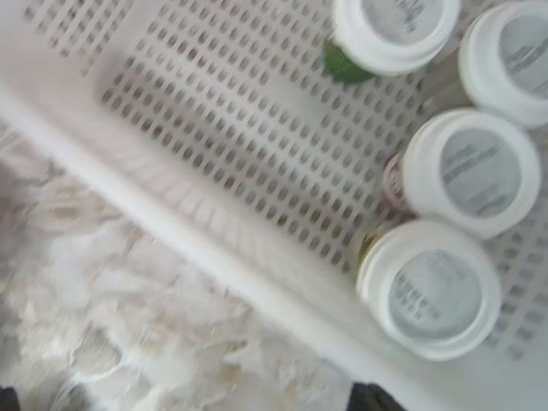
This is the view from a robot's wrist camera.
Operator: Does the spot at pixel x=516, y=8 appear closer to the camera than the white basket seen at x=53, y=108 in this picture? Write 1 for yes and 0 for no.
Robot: 0
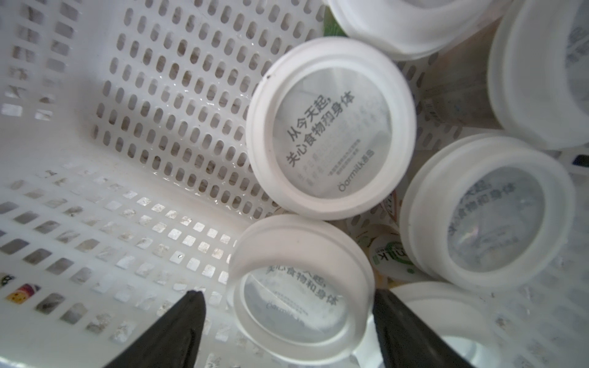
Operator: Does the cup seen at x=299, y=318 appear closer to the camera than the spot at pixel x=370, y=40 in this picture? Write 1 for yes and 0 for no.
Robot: 0
